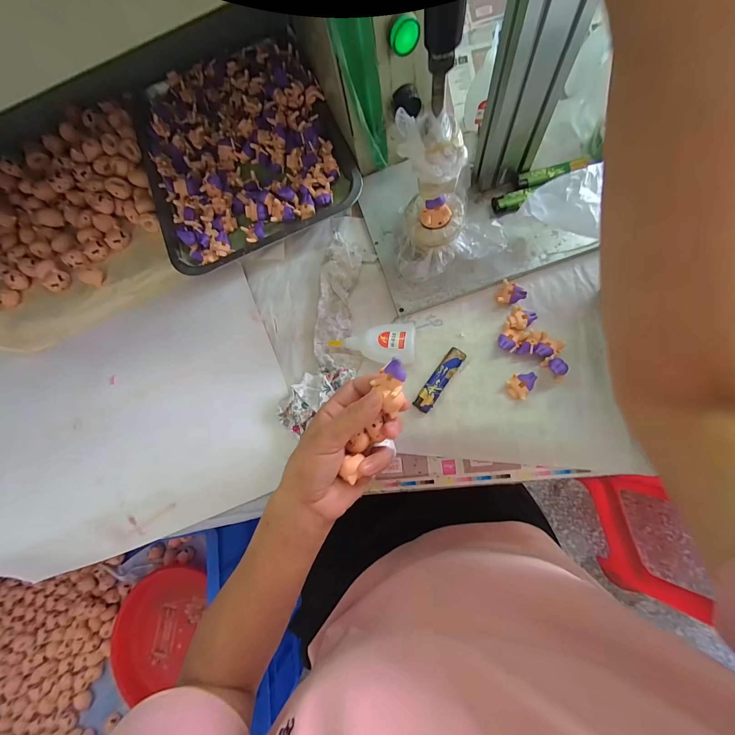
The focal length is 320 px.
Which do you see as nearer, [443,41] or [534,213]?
[443,41]

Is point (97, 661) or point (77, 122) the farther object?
point (97, 661)

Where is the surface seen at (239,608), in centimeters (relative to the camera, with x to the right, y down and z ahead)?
(-10.9, 20.6, 27.3)

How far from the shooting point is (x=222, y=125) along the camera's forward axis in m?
0.44

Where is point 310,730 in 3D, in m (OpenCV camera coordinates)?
(-0.033, 0.212, 0.186)

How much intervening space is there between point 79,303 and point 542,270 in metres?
0.60

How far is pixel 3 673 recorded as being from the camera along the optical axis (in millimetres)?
635

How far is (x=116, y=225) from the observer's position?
44.5 cm

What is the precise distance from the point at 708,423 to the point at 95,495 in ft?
1.88

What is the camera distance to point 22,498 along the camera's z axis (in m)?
0.41

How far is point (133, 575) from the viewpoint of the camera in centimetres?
64.9

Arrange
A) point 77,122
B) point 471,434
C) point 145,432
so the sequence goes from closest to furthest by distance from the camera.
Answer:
point 471,434 < point 145,432 < point 77,122

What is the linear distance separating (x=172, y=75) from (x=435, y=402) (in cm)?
58.0

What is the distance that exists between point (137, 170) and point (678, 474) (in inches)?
25.82

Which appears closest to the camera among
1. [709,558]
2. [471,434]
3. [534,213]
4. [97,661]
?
[709,558]

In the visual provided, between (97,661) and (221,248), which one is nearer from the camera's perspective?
(221,248)

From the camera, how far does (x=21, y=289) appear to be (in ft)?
1.48

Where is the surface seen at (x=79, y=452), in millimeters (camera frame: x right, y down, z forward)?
(-368, 109, 409)

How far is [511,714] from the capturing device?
175 millimetres

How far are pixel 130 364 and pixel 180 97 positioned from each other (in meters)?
0.38

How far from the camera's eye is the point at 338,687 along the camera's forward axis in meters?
0.21

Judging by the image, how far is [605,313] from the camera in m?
0.21

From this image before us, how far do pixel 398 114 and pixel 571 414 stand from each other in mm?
328
